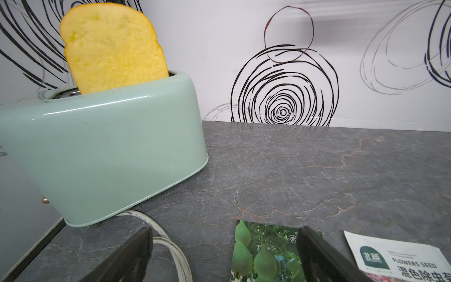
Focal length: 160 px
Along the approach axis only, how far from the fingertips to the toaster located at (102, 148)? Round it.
Moving straight along its axis, the tool tip reaches the level of the toaster located at (102, 148) after 10 cm.
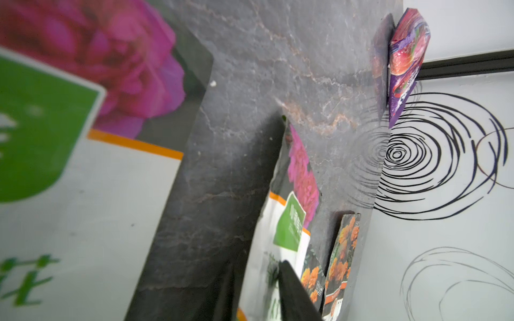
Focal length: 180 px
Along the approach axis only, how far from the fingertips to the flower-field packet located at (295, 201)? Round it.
Moving straight along its axis, the tool tip reaches the level of the flower-field packet located at (295, 201) after 2 cm.
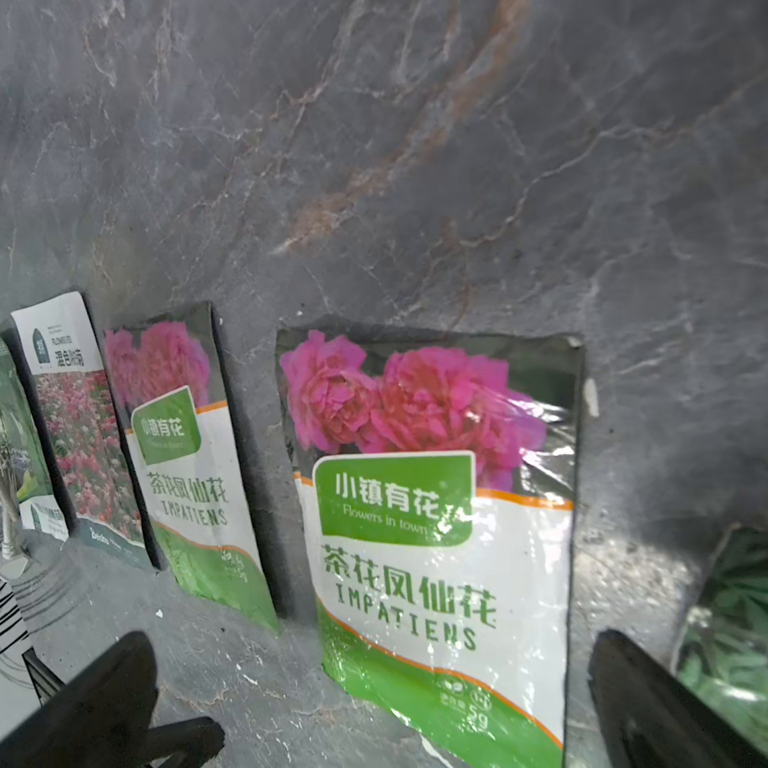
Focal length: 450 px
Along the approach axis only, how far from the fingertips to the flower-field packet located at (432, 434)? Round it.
Moving straight along its axis, the tool tip reaches the level of the flower-field packet located at (432, 434) after 5 cm.
